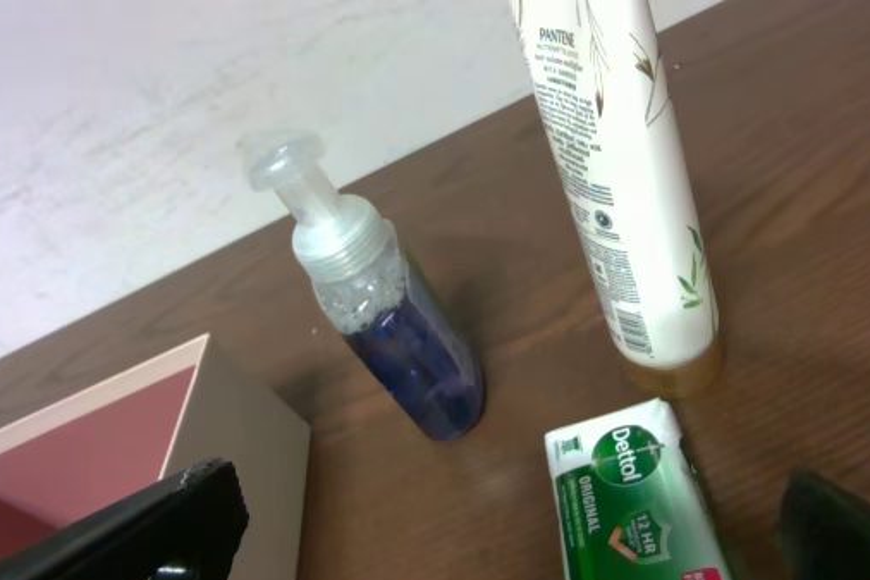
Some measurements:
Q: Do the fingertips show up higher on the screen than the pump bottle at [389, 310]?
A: Nope.
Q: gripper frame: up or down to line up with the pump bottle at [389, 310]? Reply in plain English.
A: To aim directly at the pump bottle at [389, 310], the end effector must shift, in its own frame, down.
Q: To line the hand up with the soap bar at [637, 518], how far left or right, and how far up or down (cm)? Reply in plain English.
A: You'd go 4.9 cm to the right and 8.4 cm down.
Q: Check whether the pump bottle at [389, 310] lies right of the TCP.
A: Nope.
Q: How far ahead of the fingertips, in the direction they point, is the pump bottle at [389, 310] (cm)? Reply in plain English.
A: 15.1 cm more.
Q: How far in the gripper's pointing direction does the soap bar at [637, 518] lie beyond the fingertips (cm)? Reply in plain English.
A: Still 8.2 cm.
